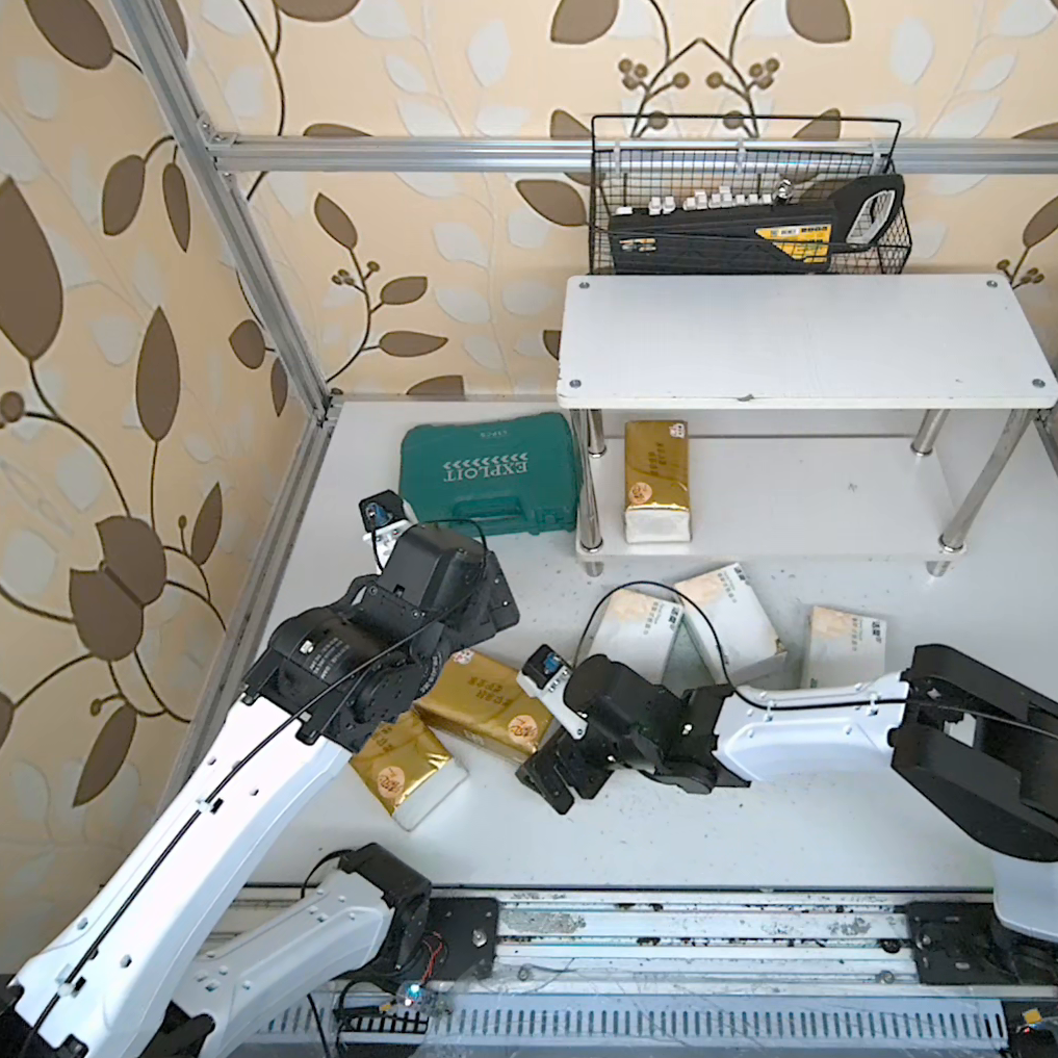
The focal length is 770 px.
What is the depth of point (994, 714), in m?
0.52
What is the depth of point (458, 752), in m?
0.88
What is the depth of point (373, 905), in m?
0.63
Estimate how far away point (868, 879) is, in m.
0.79
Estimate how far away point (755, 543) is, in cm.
97.9
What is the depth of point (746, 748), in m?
0.60
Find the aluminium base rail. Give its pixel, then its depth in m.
(589, 936), 0.768 m
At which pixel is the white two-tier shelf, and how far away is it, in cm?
(823, 418), 123.3 cm
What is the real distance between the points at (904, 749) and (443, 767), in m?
0.51
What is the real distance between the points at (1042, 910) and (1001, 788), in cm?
21.1
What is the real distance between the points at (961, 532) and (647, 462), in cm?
40.0
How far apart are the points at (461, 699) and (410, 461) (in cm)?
38.5
